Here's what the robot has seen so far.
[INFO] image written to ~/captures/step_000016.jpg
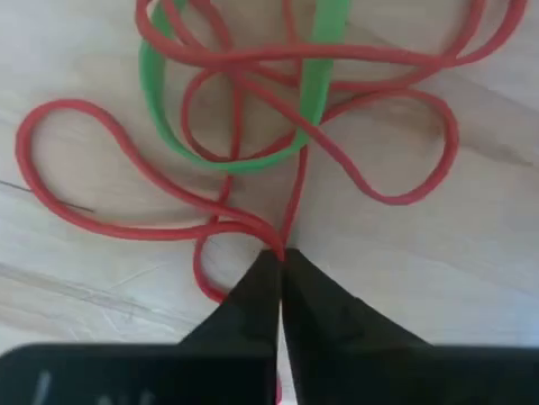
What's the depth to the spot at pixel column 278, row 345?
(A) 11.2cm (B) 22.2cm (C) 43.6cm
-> A
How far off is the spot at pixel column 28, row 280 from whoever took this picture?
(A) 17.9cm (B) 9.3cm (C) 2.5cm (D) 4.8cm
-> B
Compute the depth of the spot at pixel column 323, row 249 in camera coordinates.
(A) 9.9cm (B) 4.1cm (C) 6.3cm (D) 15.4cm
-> A
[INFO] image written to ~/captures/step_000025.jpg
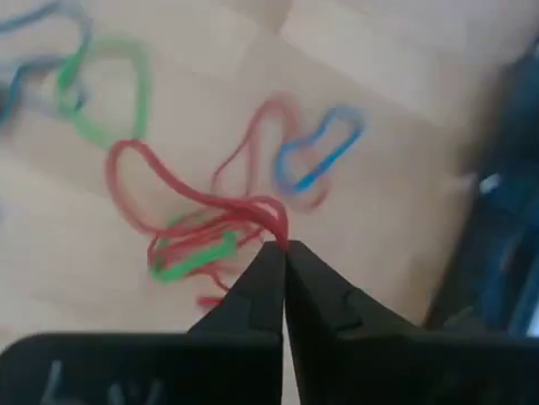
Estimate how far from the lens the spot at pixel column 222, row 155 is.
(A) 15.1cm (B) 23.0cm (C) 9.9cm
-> B
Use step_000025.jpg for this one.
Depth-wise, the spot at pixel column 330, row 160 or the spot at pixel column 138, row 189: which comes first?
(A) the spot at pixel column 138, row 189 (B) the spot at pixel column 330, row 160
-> A
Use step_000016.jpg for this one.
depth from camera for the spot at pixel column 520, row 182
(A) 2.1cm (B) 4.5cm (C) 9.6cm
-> C
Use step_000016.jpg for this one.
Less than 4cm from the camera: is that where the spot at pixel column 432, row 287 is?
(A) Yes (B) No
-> B
